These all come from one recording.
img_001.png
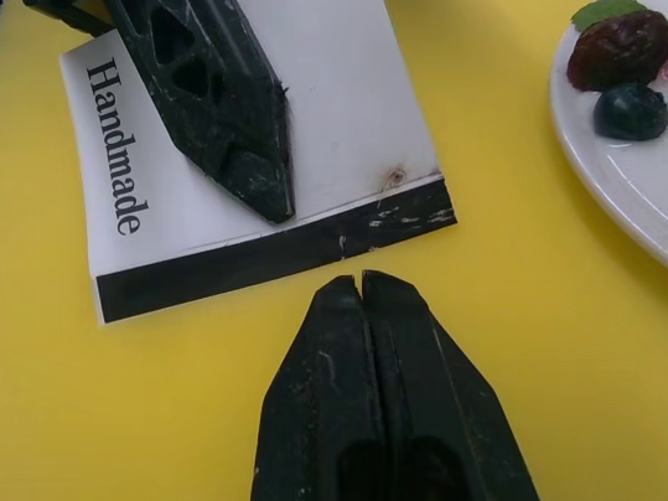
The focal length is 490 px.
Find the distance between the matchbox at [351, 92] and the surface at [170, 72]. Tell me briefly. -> 40 millimeters
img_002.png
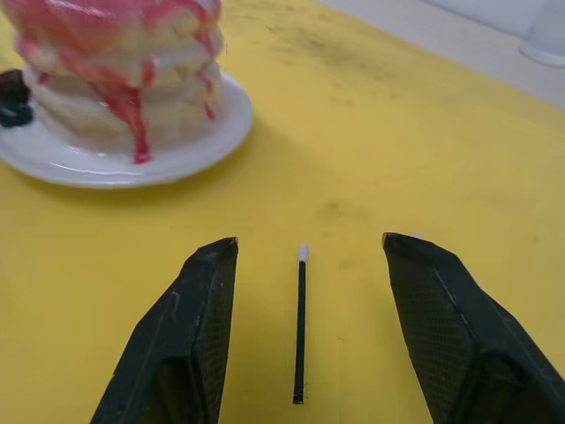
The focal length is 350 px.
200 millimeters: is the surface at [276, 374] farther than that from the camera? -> Nope
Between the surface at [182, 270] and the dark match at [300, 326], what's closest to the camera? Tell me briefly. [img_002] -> the surface at [182, 270]
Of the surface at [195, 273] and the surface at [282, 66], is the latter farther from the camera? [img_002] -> Yep
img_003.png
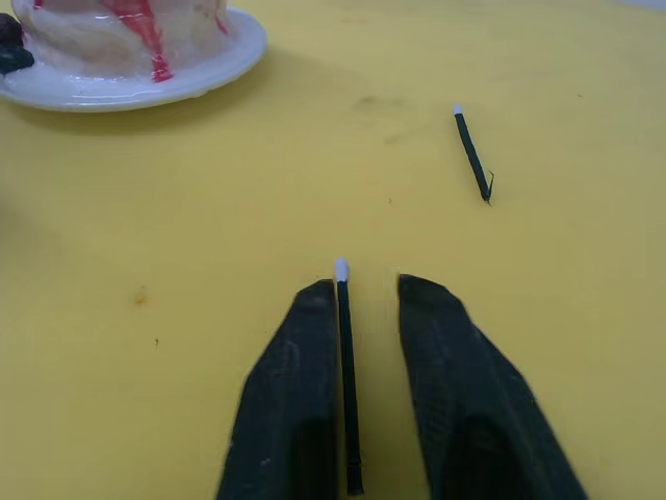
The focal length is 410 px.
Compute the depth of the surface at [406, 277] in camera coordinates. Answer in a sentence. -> The camera is 104 millimeters from the surface at [406, 277].
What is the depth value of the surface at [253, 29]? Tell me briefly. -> 199 millimeters from the camera.
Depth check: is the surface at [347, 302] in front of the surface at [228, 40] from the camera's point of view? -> Yep
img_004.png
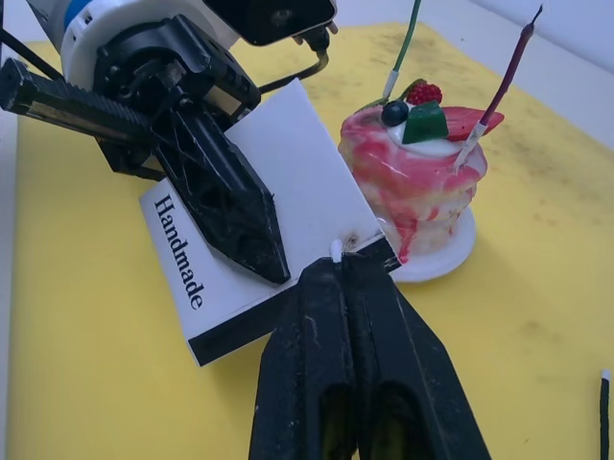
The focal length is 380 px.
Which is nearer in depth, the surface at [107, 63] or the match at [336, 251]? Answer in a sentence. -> The match at [336, 251] is closer.
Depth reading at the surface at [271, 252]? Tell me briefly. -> Approximately 128 millimeters.
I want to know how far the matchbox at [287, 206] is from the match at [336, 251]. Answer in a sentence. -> The distance is about 38 millimeters.
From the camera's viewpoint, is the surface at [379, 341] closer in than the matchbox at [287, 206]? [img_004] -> Yep
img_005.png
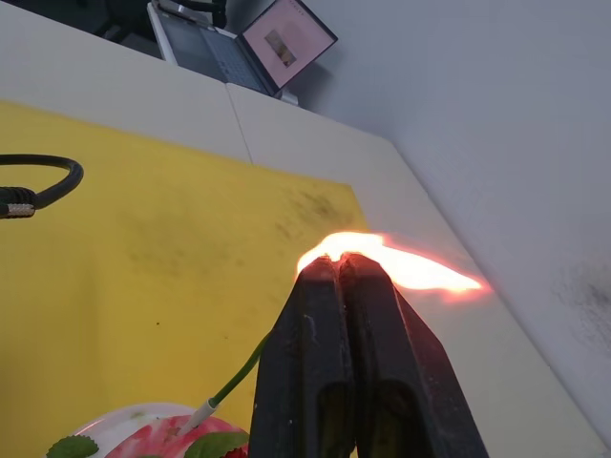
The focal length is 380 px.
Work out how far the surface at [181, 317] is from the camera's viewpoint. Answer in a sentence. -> It's about 264 millimeters away.
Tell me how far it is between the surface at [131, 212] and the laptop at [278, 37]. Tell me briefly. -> Close to 922 millimeters.
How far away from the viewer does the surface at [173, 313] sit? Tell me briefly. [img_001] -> 105 millimeters, roughly.
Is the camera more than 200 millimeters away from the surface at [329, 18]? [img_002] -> Yep
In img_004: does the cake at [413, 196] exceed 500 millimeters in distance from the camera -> Nope
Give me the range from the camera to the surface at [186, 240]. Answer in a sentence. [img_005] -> I'd estimate 316 millimeters.
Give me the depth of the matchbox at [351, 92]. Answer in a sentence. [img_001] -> I'd say 110 millimeters.
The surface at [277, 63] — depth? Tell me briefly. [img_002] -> Looks like 263 millimeters.
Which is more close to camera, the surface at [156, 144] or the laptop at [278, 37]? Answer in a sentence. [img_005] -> The nearer one is the surface at [156, 144].
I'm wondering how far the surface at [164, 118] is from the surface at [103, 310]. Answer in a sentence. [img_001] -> My estimate is 46 millimeters.
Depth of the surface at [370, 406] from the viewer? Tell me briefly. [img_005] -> About 61 millimeters from the camera.
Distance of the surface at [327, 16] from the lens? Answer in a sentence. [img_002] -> The camera is 368 millimeters from the surface at [327, 16].
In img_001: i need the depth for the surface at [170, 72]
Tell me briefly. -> Roughly 103 millimeters.
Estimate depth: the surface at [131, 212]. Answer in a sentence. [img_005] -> The depth is 305 millimeters.
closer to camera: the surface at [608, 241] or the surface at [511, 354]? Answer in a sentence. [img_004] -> Pretty sure it's the surface at [511, 354].
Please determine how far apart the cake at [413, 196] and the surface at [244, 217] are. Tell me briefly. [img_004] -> Around 105 millimeters.
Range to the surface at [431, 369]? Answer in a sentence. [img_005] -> It's 62 millimeters away.
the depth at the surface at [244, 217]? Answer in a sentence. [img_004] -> It's roughly 128 millimeters from the lens.
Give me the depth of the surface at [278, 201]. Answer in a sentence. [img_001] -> The depth is 106 millimeters.
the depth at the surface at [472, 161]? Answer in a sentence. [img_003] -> It's 144 millimeters away.
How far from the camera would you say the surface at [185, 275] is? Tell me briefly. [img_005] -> 291 millimeters.
